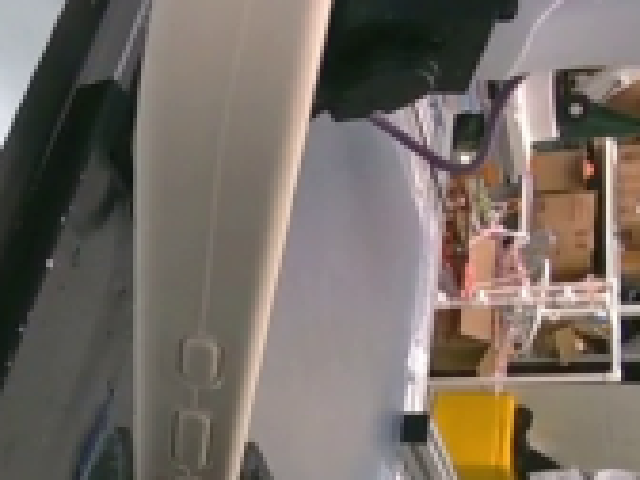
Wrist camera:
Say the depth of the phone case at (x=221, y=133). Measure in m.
0.07 meters
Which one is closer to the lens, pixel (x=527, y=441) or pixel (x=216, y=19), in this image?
pixel (x=216, y=19)
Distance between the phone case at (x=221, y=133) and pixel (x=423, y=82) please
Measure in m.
0.35 meters
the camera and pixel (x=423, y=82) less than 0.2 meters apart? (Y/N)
N
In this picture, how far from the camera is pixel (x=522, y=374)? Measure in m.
4.36 meters
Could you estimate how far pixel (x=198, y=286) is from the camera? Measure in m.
0.08 meters
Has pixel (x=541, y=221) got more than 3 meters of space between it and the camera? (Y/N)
Y
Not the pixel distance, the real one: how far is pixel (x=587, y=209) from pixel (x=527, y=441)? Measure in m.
1.13 meters
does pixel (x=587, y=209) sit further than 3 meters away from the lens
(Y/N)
Y
